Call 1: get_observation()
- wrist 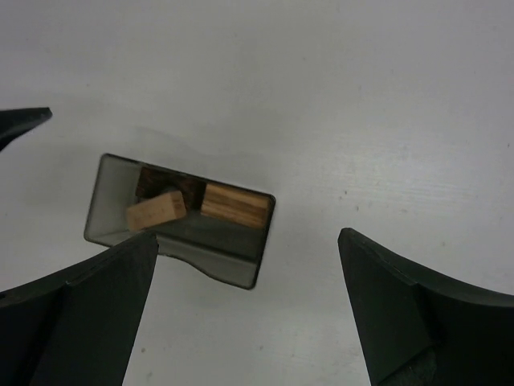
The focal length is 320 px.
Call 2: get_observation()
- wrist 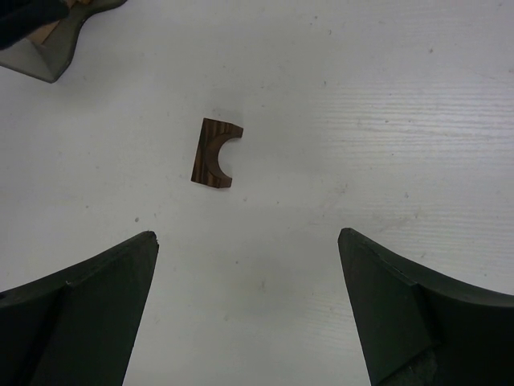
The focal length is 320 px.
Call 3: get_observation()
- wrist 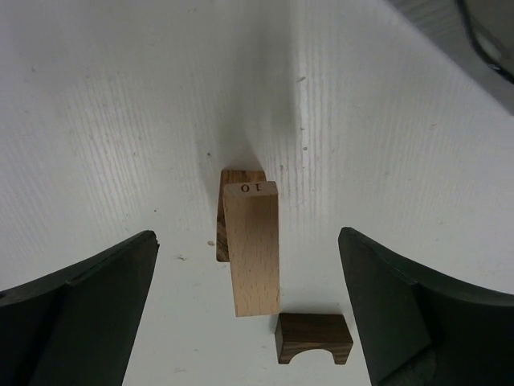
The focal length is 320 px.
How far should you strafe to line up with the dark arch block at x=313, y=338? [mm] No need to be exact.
Right: 51 millimeters.
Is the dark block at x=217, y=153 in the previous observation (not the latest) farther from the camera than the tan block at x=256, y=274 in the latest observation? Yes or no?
Yes.
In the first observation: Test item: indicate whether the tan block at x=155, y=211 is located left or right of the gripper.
Left.
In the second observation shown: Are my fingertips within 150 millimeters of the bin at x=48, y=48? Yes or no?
No.
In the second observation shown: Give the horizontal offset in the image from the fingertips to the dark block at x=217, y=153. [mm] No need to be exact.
Left: 34 millimeters.
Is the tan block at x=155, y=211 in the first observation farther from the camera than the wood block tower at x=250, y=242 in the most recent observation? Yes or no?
Yes.
